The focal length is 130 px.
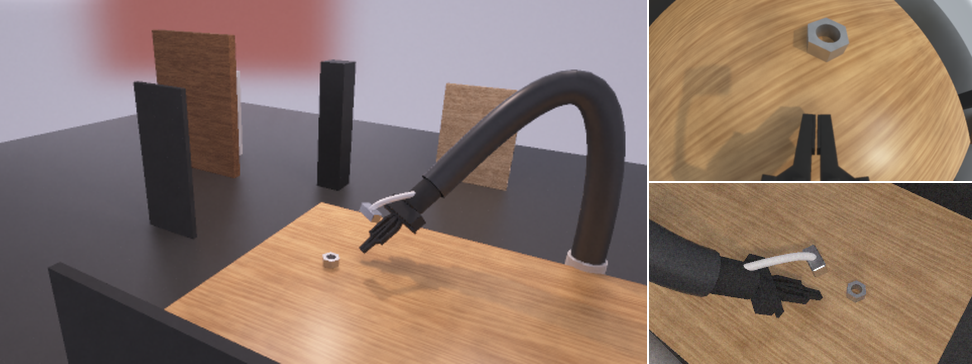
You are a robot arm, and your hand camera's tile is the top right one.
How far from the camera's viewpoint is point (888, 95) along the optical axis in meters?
0.128

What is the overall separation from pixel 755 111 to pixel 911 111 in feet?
0.563

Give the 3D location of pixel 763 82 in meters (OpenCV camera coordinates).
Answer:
(-0.045, -0.008, 0.122)

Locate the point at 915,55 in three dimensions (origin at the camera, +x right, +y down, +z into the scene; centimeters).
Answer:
(15.5, -5.6, 15.1)

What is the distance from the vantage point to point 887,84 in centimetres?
13.2

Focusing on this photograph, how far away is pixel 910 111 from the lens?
0.125 m

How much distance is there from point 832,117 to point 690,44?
8.39 inches

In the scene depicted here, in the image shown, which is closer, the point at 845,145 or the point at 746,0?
the point at 845,145

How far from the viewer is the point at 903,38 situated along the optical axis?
6.17 inches

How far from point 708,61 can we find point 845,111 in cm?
16.3

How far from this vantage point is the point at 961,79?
1.202 m

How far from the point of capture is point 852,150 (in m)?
0.110

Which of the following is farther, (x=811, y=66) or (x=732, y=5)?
(x=732, y=5)

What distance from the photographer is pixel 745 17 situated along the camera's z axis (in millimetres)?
144

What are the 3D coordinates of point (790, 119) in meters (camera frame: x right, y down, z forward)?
(-0.017, 0.025, 0.114)

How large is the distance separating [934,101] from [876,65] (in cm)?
11.2

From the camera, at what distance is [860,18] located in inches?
6.16

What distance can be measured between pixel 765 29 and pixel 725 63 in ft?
0.193

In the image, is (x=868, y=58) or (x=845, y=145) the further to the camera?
(x=868, y=58)

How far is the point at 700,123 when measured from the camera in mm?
104

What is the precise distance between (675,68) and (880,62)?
0.900ft
